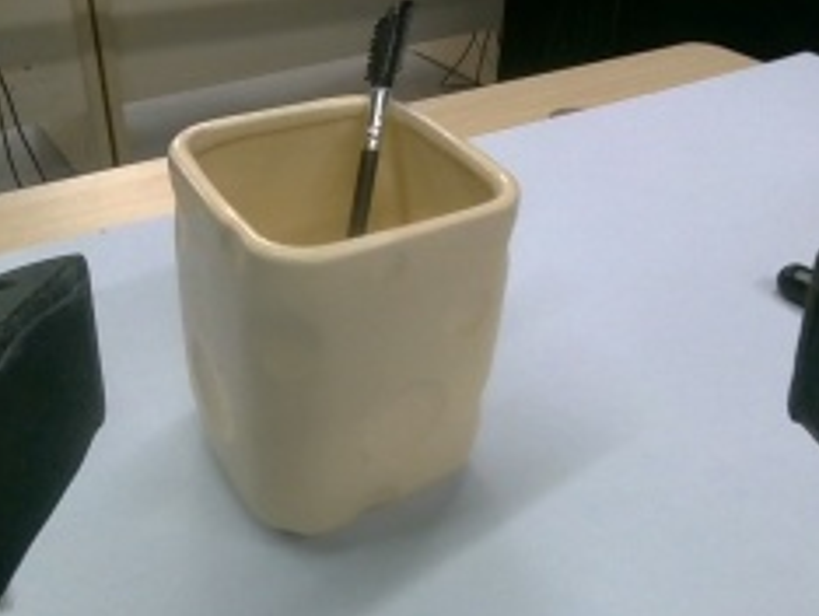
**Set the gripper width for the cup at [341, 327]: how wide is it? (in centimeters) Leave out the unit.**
9.5

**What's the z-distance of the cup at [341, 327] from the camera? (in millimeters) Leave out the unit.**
186

